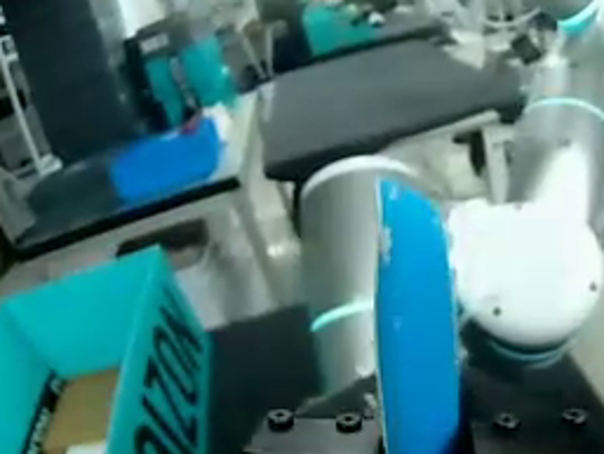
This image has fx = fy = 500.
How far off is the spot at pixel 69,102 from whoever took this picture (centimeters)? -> It's 155.0 cm away.
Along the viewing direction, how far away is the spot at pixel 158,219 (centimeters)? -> Close to 133.1 cm.
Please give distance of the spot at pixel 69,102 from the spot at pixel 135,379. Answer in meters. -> Just about 1.430 m.
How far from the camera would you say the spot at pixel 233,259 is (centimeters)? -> Depth: 173.4 cm.
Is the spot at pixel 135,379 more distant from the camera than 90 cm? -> No
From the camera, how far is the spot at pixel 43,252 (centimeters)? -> Somewhere near 133.6 cm.
